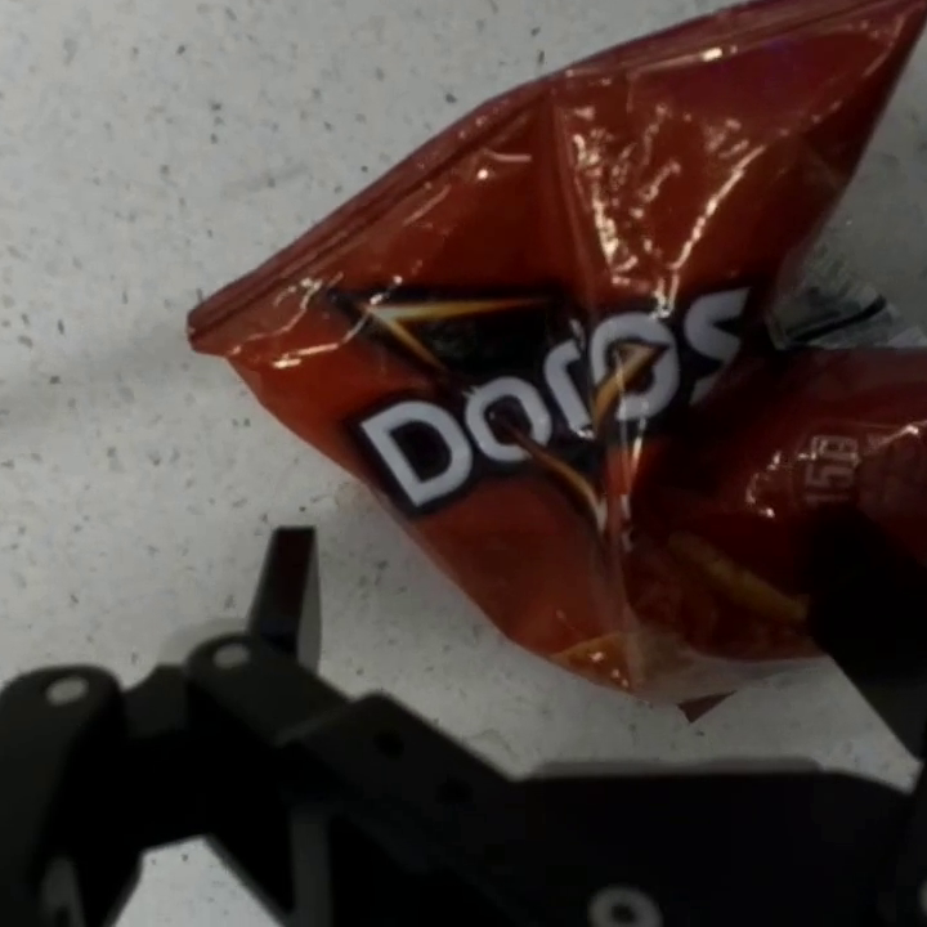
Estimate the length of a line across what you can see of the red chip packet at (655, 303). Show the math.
True span ≈ 8.0 cm
Endpoints: (507, 94), (810, 520)
Span in pixels = √((810 − 507)² + (520 − 94)²) = 523 px
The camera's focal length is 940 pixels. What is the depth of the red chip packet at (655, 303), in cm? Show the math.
Distance = focal length × true span / span in pixels = 940 × 8.0 / 523 = 14.4 cm
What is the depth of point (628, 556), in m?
0.148
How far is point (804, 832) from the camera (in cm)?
8.8
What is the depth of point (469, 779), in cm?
8.7
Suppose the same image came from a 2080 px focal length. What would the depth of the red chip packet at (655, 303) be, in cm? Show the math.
Distance = focal length × true span / span in pixels = 2080 × 8.0 / 523 = 31.8 cm
